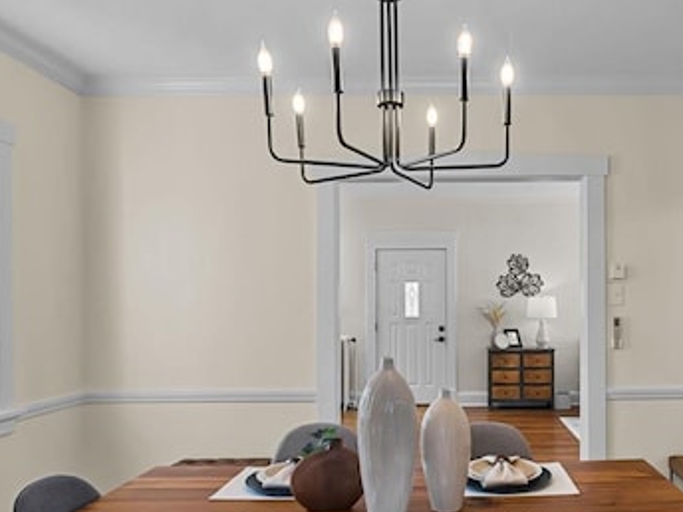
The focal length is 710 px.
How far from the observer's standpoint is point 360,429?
173cm

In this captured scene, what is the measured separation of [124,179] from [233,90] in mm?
778

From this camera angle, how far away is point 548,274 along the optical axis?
27.0 ft

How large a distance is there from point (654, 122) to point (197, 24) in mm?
2405

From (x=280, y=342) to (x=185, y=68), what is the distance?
4.99ft

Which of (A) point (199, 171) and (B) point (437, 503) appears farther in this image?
(A) point (199, 171)

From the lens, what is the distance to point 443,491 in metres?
1.77

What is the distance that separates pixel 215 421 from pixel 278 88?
73.8 inches

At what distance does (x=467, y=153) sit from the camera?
13.0 ft

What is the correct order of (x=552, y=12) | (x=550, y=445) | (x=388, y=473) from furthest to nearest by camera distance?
(x=550, y=445) → (x=552, y=12) → (x=388, y=473)

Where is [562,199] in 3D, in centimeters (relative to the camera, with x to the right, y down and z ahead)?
(261, -67, 812)

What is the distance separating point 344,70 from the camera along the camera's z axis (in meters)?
3.82

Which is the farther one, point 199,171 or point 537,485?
point 199,171

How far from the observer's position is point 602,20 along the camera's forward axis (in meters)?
3.04

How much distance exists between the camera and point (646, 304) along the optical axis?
373cm

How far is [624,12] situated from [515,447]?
1891 mm

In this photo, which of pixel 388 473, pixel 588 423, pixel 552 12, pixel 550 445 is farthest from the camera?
pixel 550 445

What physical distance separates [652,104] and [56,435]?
364 centimetres

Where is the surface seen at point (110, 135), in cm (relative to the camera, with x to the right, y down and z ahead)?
(-124, -64, 422)

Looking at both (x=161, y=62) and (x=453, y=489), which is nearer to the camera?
(x=453, y=489)

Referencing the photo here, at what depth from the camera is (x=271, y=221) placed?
4065 mm

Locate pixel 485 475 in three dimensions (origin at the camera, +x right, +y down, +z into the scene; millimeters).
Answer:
(425, 651, 2018)

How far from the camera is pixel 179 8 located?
3.16 metres
